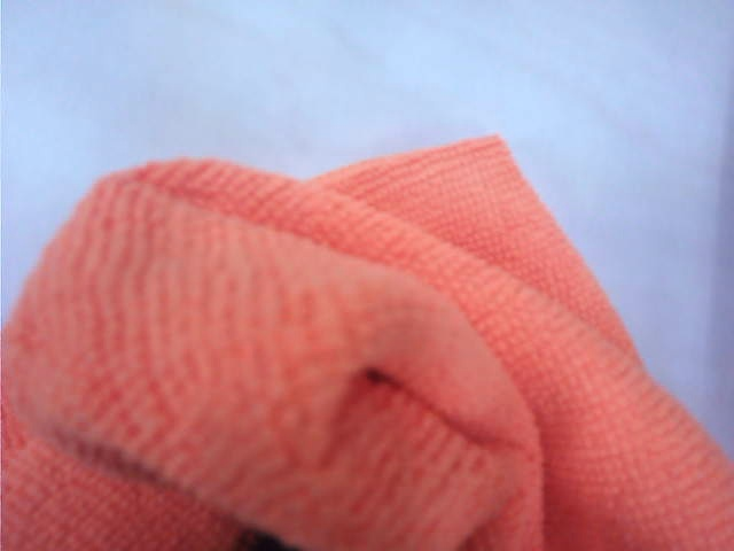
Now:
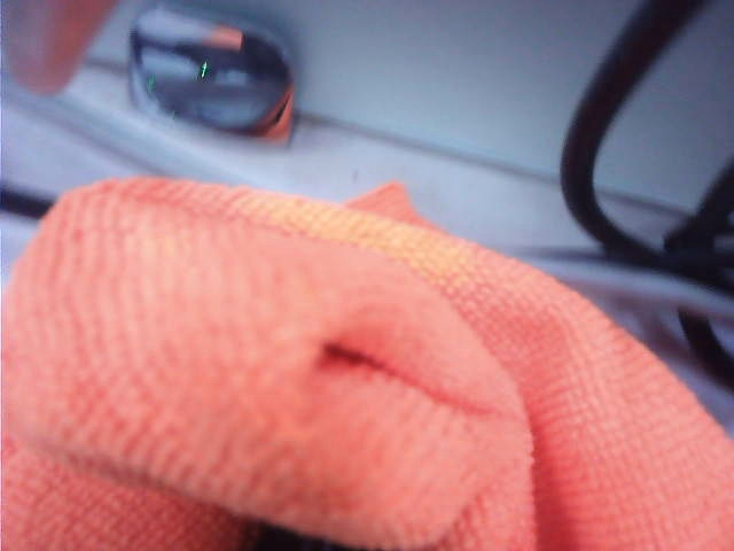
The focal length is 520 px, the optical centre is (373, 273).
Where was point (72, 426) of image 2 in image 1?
moved
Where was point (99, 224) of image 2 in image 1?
moved
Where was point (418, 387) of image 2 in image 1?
moved
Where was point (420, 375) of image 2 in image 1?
moved
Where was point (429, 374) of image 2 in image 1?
moved
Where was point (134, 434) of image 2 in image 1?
moved
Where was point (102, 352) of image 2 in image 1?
moved
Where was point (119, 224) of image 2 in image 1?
moved
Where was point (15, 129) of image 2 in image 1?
out of view
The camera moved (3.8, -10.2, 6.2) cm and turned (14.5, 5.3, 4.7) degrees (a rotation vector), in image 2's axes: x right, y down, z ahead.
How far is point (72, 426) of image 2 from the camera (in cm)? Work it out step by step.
In image 1: it moved, so can't triangulate
Depth by eye: about 6.5 cm
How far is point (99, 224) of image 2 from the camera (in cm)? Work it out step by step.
In image 1: it moved, so can't triangulate
Depth by eye: about 7.1 cm
